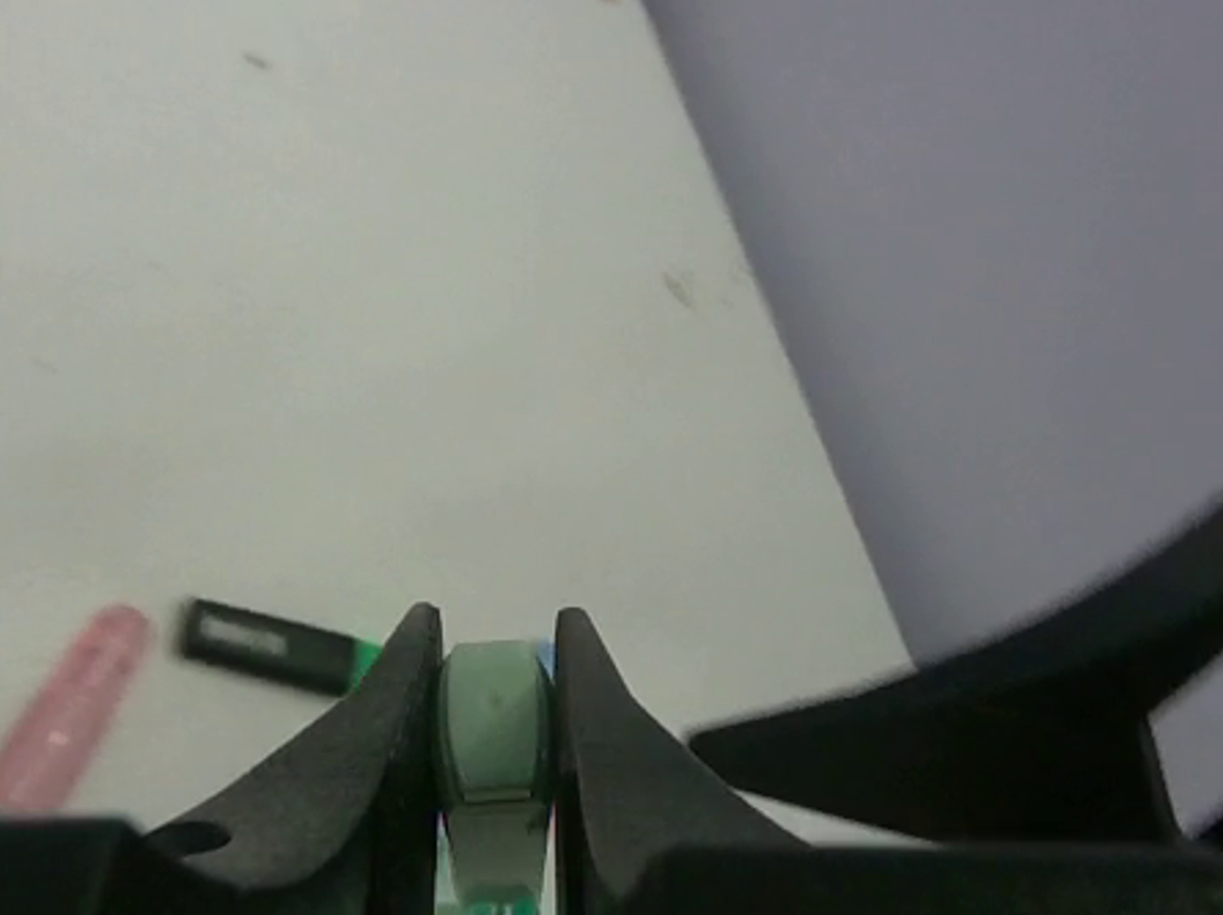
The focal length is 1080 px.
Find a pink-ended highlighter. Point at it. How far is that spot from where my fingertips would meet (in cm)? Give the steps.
Where the fingertips would meet: at (493, 685), depth ~ 14.8 cm
Pink-ended highlighter: at (50, 746), depth ~ 36.6 cm
Ahead = object depth - fingertip depth = 36.6 - 14.8 = 21.8 cm
Right of the fingertips ~ -16.4 cm
Down from the fingertips ~ 5.7 cm
Total distance = sqrt(ahead**2 + right**2 + down**2) = sqrt(21.8**2 + (-16.4)**2 + 5.7**2) = 27.9 cm
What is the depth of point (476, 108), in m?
0.640
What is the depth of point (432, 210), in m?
0.588
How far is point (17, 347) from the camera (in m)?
0.412
